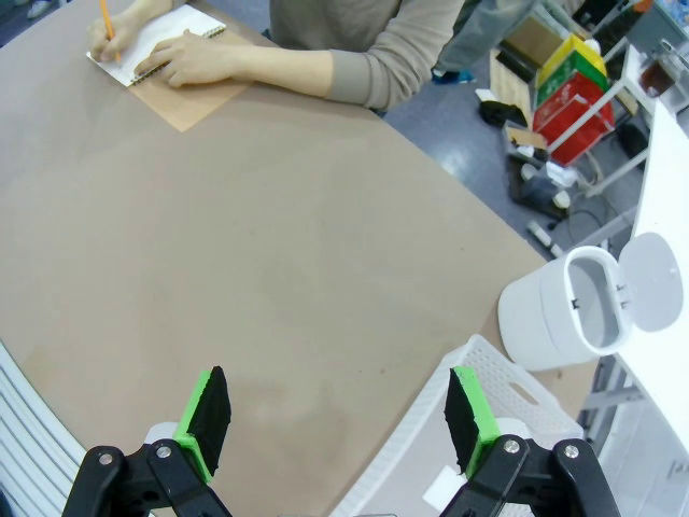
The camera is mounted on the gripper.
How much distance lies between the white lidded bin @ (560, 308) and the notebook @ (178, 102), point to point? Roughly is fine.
It's about 56 centimeters.
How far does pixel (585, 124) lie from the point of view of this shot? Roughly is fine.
That's 168 centimeters.
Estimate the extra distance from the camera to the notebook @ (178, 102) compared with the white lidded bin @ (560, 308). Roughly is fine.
I'd say 11 centimeters.
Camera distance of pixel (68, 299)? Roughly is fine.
The camera is 37 centimeters from pixel (68, 299).
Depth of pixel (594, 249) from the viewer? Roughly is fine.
Approximately 42 centimeters.
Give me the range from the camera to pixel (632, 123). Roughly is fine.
224 centimeters or so.
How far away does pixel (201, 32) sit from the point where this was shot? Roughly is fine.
It's 54 centimeters away.
